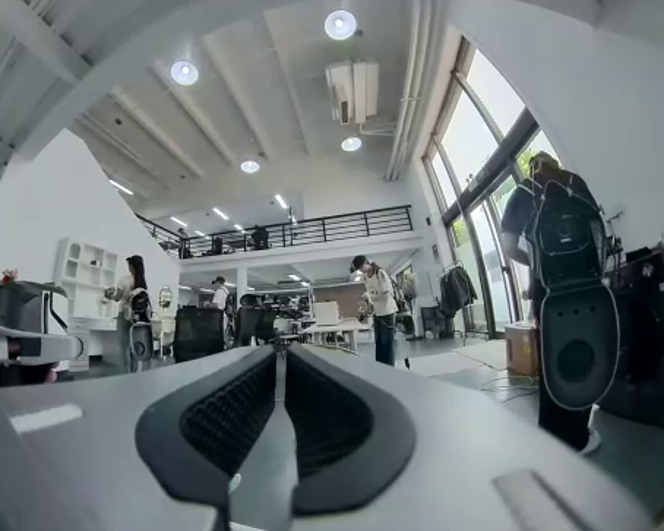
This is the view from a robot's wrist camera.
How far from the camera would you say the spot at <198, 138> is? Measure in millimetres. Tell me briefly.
From the viewpoint of this photo, the spot at <198, 138> is 4690 mm away.
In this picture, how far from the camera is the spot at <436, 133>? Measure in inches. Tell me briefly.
From the lens, the spot at <436, 133> is about 161.0 in away.
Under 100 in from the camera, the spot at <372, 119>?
Nope
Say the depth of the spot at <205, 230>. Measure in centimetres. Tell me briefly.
From the viewpoint of this photo, the spot at <205, 230> is 771.7 cm away.
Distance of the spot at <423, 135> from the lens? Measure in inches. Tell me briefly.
In camera coordinates, the spot at <423, 135> has a depth of 166.0 in.
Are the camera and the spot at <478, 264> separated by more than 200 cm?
Yep
